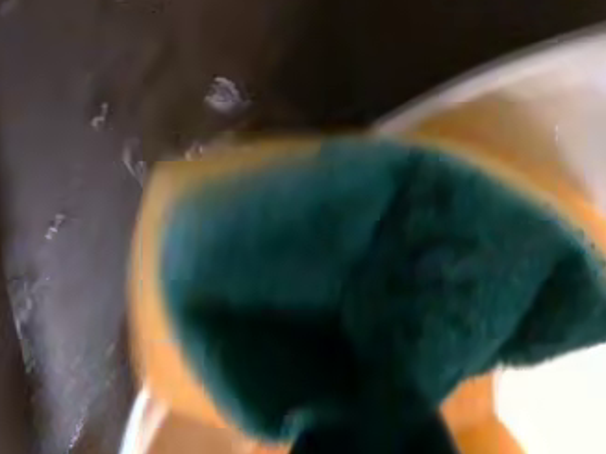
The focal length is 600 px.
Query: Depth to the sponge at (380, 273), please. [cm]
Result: 8.5 cm.
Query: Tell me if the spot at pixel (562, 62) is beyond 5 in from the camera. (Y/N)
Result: N.
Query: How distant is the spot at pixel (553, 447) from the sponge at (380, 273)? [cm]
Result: 6.9 cm.
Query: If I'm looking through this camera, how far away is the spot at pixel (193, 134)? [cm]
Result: 9.8 cm.
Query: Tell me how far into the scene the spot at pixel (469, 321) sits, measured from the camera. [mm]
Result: 83 mm.
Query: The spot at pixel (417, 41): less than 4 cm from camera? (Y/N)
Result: N.
